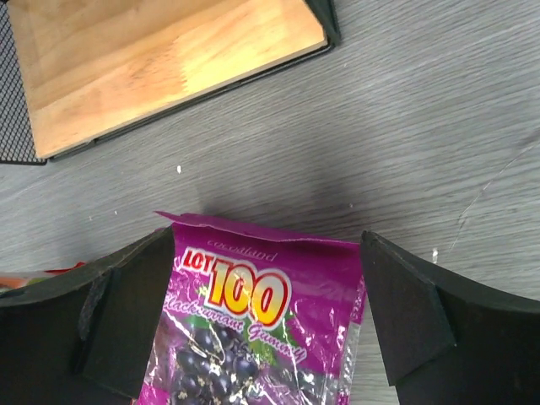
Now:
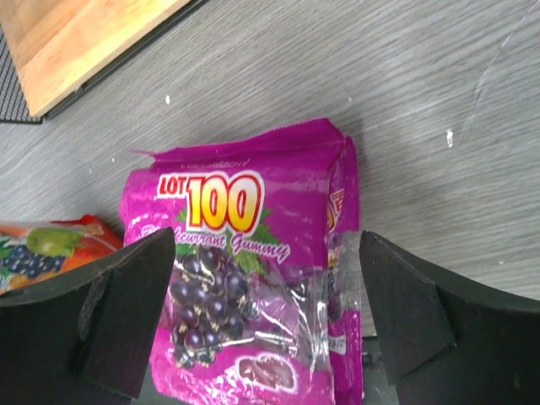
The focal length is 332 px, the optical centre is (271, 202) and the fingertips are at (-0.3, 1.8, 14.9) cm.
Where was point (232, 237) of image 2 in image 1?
[250, 325]
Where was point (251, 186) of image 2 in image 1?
[279, 286]
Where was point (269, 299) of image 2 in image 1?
[275, 385]
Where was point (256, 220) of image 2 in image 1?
[279, 319]
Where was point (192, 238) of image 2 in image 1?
[209, 313]
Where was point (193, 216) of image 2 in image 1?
[214, 294]
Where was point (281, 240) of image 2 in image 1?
[299, 344]
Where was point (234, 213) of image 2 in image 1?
[258, 306]
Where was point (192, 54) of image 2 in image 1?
[208, 134]
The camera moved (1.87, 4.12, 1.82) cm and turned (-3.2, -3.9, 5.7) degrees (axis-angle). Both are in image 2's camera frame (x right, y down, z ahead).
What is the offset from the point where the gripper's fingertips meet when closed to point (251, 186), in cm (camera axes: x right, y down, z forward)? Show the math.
Same point in image 1: (279, 286)
Lens distortion: small
Without the rotation = (279, 286) rotated by (3.2, 3.9, -5.7) degrees = (309, 265)
Parallax in y = 265 − 186 = 79 px
Pixels from centre = 265 − 202 = 63 px
Depth = (focal length × move down − pixels from centre × move ahead) ÷ parallax = (332 × 4.12 − 63 × 1.82) ÷ 79 = (1367.84 − 114.66) ÷ 79 = 1253.18 ÷ 79 = 15.9 cm
Right of the camera = (x − centre x) × depth ÷ focal length = (251 − 271) × 15.9 ÷ 332 = -1.0 cm
Down from the camera = (y − centre y) × depth ÷ focal length = (186 − 202) × 15.9 ÷ 332 = -0.8 cm
From the fingertips = (right, down, depth) − fingertips = (-1.0, -0.8, 15.9) − (-0.3, 1.8, 14.9) = (-0.7, -2.6, 1.0) cm
Is that point where the fingertips would close? no
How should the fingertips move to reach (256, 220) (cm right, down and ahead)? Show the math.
Same point in image 1: (279, 319)
Lens distortion: small
Without the rotation = (279, 319) rotated by (3.2, 3.9, -5.7) degrees = (312, 297)
Parallax in y = 297 − 220 = 77 px
Pixels from centre = 297 − 202 = 95 px
Depth = (focal length × move down − pixels from centre × move ahead) ÷ parallax = (332 × 4.12 − 95 × 1.82) ÷ 77 = (1367.84 − 172.9) ÷ 77 = 1194.94 ÷ 77 = 15.5 cm
Right of the camera = (x − centre x) × depth ÷ focal length = (256 − 271) × 15.5 ÷ 332 = -0.7 cm
Down from the camera = (y − centre y) × depth ÷ focal length = (220 − 202) × 15.5 ÷ 332 = 0.8 cm
From the fingertips = (right, down, depth) − fingertips = (-0.7, 0.8, 15.5) − (-0.3, 1.8, 14.9) = (-0.4, -1.0, 0.6) cm
Is that point where the fingertips would close? maybe
